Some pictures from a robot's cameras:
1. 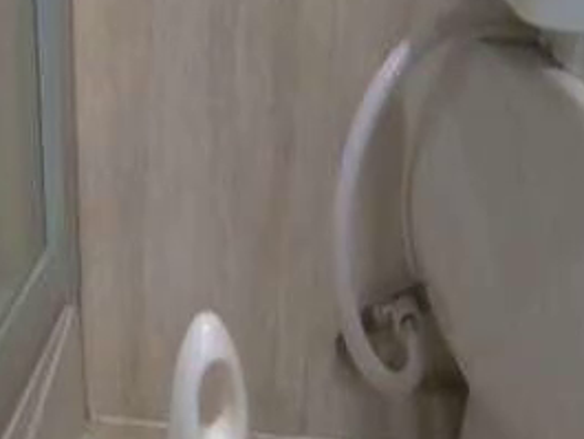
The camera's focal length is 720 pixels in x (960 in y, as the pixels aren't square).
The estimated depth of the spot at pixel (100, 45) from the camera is 68.7 cm.
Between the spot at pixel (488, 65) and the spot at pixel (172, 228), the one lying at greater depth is the spot at pixel (172, 228).
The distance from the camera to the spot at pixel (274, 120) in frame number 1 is 71.5 cm.
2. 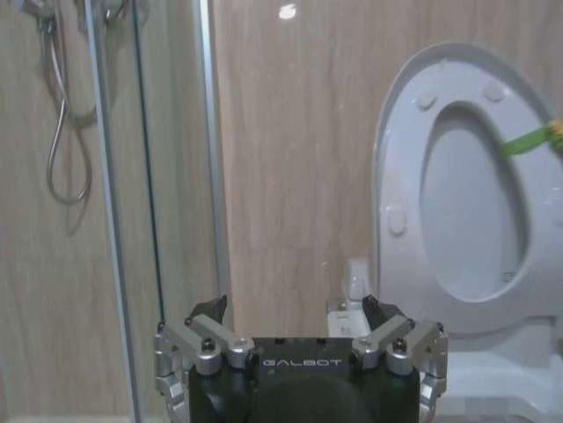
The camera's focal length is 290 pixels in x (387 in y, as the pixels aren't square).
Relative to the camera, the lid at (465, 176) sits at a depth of 61.1 cm.
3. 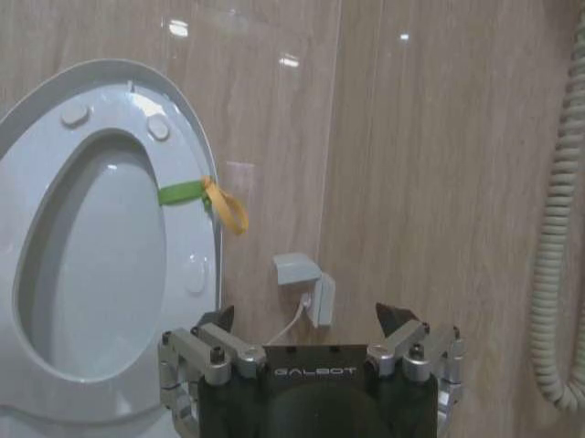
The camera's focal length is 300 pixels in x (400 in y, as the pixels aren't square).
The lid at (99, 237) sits 50.6 cm from the camera.
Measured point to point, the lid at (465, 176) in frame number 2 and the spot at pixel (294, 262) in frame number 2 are 49.0 cm apart.
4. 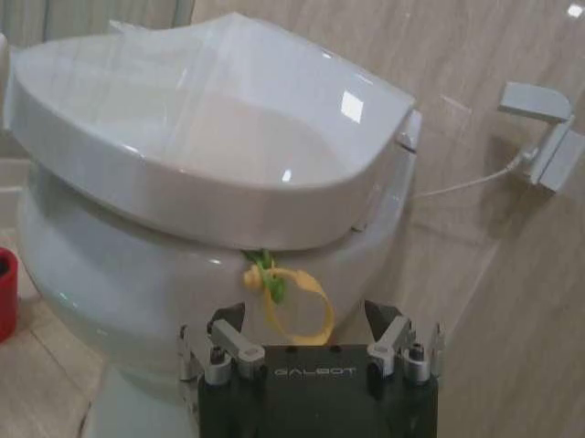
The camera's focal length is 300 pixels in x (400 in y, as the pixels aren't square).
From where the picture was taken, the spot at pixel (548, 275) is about 47.8 cm away.
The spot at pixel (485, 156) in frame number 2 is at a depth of 60.5 cm.
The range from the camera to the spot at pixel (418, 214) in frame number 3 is 48.4 cm.
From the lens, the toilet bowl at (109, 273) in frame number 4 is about 22.7 cm away.
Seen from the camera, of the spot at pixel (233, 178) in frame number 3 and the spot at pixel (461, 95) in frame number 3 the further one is the spot at pixel (233, 178) in frame number 3.
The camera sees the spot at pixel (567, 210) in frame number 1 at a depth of 35.8 cm.
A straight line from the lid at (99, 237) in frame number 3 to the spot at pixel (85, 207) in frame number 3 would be 4.6 cm long.
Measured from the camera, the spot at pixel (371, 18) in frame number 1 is 70.8 cm away.
